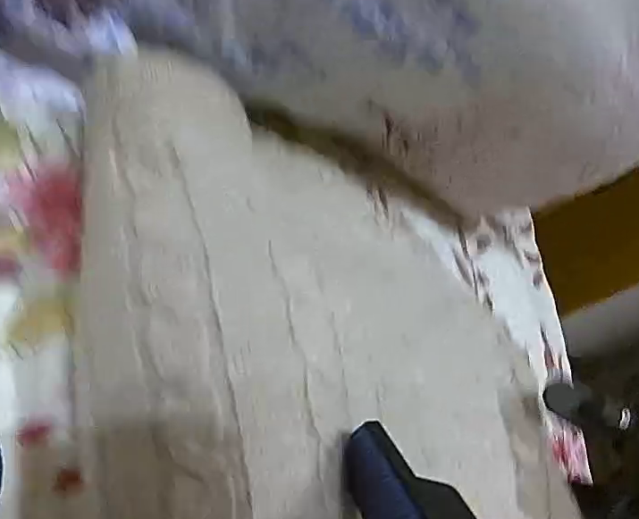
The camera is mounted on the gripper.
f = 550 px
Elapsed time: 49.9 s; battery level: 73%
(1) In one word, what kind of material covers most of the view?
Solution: Fabric
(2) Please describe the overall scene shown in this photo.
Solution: The photo is a slightly blurred close view of several fabrics. A plain beige cloth with creases lies across the middle, with floral-patterned fabrics around it. Dark gripper parts are visible near the bottom and right edges.
(3) Need the farther of the point at (x=242, y=310) and the point at (x=369, y=90) from the camera.
Solution: The point at (x=369, y=90).
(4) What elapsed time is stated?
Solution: 49.9 s
(5) More than 20 centimetres between the camera and the point near (x=270, y=389)?
Solution: No.
(6) Along the viewing direction, how far away is the point at (x=511, y=147)? A rough figure will do. Write numbers in words.
Solution: Thirty-one centimetres.
(7) Depth reading at the point at (x=256, y=400)? A rough figure will do. Write numbers in words.
Solution: Twelve centimetres.
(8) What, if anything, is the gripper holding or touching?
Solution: It cannot be determined with certainty whether the gripper is touching the fabric.
